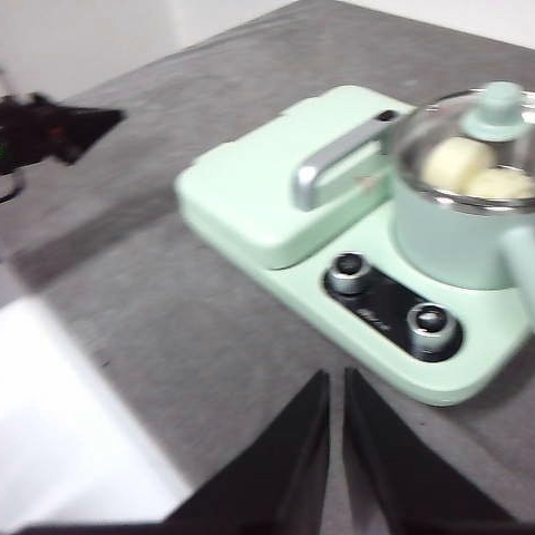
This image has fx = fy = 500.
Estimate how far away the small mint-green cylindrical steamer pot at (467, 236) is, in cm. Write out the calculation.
True size ≈ 15.6 cm
Edges: (484, 289), (499, 82)
Size in the image = √((499 - 484)² + (289 - 82)²) = 208 px
Depth = focal length · true size / size in the image = 500 · 15.6 / 208 = 37.5 cm
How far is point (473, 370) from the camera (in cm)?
35.7
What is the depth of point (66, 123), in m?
0.46
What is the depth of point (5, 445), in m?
0.41
